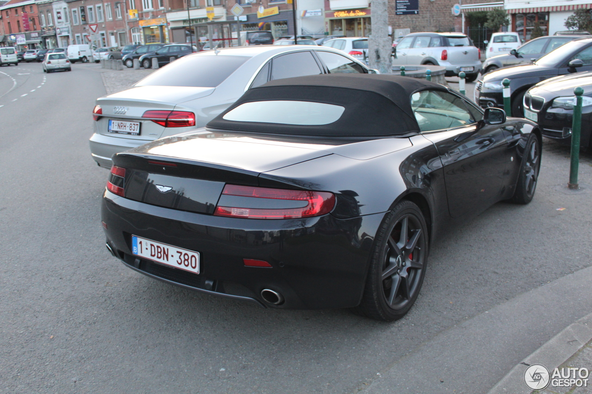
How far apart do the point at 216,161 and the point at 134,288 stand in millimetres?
1399

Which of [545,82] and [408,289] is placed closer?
[408,289]

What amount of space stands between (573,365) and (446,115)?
2.02 meters

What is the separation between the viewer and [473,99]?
13.0 metres

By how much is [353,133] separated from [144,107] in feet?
8.94

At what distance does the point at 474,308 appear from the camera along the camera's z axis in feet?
10.7

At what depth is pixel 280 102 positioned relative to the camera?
3709mm

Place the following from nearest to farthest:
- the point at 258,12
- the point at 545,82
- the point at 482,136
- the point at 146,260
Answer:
the point at 146,260, the point at 482,136, the point at 545,82, the point at 258,12

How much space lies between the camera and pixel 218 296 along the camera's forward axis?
276 centimetres

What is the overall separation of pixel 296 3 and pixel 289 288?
4650cm

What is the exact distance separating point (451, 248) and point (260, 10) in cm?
4393

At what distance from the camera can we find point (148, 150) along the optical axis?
3092 mm

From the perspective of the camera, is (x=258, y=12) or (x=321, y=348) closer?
(x=321, y=348)

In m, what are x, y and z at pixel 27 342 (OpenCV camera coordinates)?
(-1.52, 0.82, 2.97)

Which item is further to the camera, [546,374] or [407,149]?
[407,149]

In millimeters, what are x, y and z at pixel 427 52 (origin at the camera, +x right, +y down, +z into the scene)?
(4531, -5002, 18141)

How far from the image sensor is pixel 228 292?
2748mm

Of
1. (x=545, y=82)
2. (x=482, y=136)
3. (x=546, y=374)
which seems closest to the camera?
(x=546, y=374)

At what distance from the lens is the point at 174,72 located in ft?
20.1

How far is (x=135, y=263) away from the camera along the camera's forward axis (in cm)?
309

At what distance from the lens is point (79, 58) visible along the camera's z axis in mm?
58750

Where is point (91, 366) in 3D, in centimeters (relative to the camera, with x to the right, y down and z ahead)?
(-106, 88, 273)

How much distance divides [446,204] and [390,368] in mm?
1369
